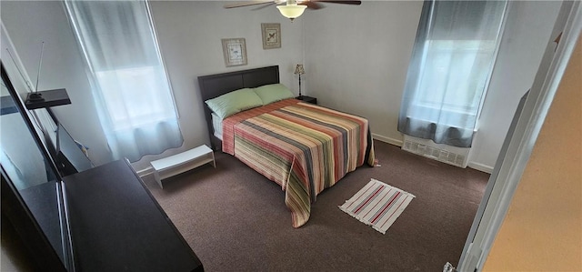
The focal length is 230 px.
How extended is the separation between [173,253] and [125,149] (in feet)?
7.61

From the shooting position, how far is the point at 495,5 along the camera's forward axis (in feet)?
7.23

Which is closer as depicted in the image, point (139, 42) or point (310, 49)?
point (139, 42)

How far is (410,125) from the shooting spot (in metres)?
3.12

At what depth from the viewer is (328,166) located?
2.40 metres

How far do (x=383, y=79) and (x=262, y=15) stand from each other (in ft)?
6.65

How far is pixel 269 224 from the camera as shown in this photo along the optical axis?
6.98 ft

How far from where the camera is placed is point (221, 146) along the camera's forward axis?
3.39m

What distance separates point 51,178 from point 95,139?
1829 millimetres

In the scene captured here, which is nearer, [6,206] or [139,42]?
[6,206]

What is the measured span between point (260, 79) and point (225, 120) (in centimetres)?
110

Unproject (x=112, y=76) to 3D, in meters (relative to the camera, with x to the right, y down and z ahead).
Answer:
(-1.87, -0.62, 2.41)

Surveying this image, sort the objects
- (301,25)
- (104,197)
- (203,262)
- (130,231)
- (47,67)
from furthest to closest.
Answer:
(301,25)
(47,67)
(203,262)
(104,197)
(130,231)

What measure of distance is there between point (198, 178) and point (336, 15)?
10.1 ft

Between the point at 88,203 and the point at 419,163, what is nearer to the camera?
the point at 88,203

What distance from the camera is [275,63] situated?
12.9 ft

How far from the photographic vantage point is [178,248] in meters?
0.91

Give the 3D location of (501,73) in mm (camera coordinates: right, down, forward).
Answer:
(2178, -649, 2393)

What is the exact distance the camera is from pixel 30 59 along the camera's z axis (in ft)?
6.77

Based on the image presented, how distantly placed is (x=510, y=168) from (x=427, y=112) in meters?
2.76

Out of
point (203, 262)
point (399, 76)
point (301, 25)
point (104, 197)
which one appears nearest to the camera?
point (104, 197)

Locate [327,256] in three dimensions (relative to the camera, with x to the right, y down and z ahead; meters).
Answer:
(0.29, 0.94, 1.80)

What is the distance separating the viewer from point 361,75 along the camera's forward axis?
3568 millimetres
